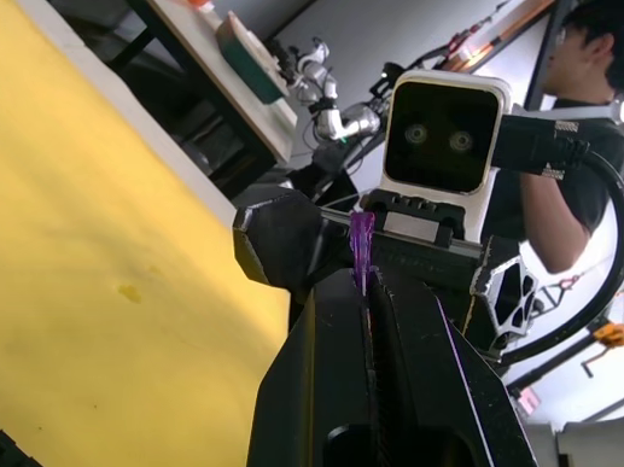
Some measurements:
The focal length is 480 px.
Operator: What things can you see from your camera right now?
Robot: I can see black gripper fingers, a small purple item, a camera-like device with a dark face and a cable, a yellow surface, a person, and a white robot arm in the background.
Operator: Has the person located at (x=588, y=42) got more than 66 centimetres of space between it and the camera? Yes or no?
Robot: Yes
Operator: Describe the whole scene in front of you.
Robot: The view is tilted, with a yellow surface filling the left side and black gripper fingers reaching up from the bottom, near a small purple item. Beyond them is a white device with a dark face and a black cable attached. In the background there is a person in dark clothing at the right, along with a table and a white robot arm.
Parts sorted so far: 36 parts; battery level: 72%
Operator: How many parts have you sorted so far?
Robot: 36 parts
